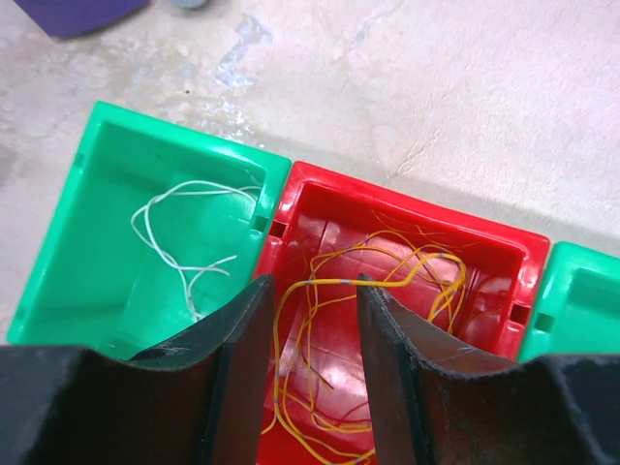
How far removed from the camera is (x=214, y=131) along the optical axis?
0.920 ft

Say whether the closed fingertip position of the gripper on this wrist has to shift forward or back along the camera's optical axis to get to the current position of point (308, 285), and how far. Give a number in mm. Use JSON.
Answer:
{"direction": "forward", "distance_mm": 94}

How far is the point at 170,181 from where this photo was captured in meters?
0.27

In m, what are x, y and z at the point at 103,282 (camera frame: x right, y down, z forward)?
(-0.139, 0.028, 0.244)

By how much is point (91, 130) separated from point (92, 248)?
0.228 ft

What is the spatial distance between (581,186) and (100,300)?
31.3cm

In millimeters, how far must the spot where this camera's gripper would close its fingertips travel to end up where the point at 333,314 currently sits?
103

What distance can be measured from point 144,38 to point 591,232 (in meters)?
0.35

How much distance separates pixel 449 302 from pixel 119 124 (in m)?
0.22

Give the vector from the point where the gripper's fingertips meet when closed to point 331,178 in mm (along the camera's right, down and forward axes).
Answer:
(8, -46, 28)

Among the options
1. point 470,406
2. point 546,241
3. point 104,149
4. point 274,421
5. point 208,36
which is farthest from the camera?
point 208,36

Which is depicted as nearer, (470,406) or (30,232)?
(470,406)

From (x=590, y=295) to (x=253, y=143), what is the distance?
0.738 feet

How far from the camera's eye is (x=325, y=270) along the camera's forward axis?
250 millimetres

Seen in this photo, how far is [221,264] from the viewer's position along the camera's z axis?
0.27 metres

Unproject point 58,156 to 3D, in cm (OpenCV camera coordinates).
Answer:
(-20.9, -6.6, 30.4)

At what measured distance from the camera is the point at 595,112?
234mm

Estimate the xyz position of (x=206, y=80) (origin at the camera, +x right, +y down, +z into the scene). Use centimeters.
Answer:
(-8.4, -11.9, 28.6)

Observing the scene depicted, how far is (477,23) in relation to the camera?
0.830 feet

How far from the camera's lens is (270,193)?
0.602 feet

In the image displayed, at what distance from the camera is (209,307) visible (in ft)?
0.86

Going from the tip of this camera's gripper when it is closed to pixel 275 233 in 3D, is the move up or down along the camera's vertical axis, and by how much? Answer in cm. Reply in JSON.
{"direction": "up", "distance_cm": 2.0}

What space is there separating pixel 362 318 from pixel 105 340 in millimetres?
218

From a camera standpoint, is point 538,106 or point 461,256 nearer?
point 461,256

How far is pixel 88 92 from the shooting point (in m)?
0.30

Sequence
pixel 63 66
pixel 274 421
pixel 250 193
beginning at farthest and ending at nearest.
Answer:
pixel 63 66, pixel 250 193, pixel 274 421

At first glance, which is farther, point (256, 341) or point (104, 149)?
point (104, 149)
